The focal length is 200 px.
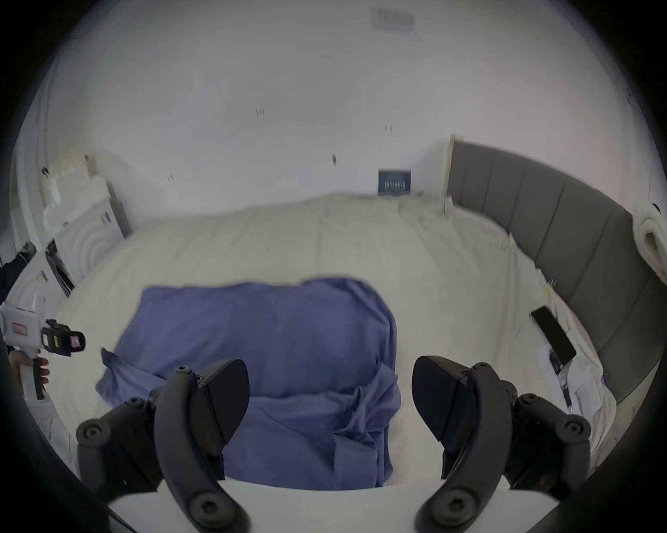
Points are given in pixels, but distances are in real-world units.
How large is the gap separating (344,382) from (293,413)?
0.087 m

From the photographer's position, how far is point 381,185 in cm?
97.3

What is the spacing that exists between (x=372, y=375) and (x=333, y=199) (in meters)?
0.792

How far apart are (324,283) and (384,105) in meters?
0.904

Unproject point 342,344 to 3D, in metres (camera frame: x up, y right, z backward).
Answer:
(-0.123, 0.014, -0.301)

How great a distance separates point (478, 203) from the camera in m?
0.625

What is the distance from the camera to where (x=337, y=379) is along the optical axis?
26.3cm

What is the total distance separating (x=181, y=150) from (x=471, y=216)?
1.447 metres

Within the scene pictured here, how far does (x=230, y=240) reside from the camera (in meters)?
0.630

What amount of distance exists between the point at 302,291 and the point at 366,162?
80.7 centimetres

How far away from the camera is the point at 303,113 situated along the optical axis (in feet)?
2.463

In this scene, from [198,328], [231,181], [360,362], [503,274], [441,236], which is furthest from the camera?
[231,181]

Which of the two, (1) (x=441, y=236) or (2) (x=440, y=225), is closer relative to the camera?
(1) (x=441, y=236)

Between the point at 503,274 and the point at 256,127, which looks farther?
the point at 256,127

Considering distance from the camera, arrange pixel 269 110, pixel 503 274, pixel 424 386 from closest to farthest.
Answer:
pixel 424 386, pixel 503 274, pixel 269 110

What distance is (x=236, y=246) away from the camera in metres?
0.591

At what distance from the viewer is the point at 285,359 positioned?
0.291 metres

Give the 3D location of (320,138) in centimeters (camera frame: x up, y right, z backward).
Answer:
(61.3, -6.1, -83.1)

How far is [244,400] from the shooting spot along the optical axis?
86 mm

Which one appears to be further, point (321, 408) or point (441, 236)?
point (441, 236)

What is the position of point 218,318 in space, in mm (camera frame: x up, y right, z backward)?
(-107, -237, -357)

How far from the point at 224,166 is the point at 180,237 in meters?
0.445

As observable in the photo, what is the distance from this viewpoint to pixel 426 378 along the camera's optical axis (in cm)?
8.9
